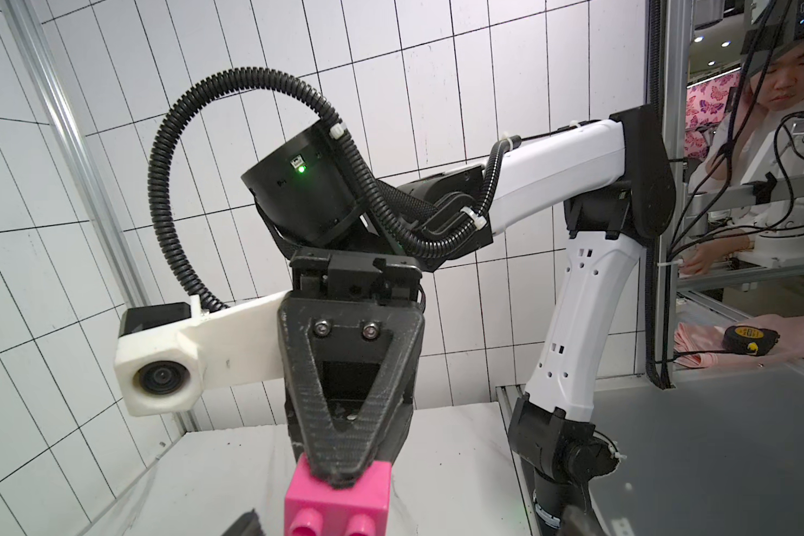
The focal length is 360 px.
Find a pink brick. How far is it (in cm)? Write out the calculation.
Location: (332, 521)
Edge pixels: (284, 518), (385, 528)
Size in pixels = sqrt((385 - 284)^2 + (528 - 518)^2) = 101 px
Actual size: about 3.1 cm
Depth = focal length * actual size / size in pixels = 360 * 3.1 / 101 = 11.0 cm
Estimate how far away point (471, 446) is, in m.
0.60
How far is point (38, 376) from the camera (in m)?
0.56
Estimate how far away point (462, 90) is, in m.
0.58
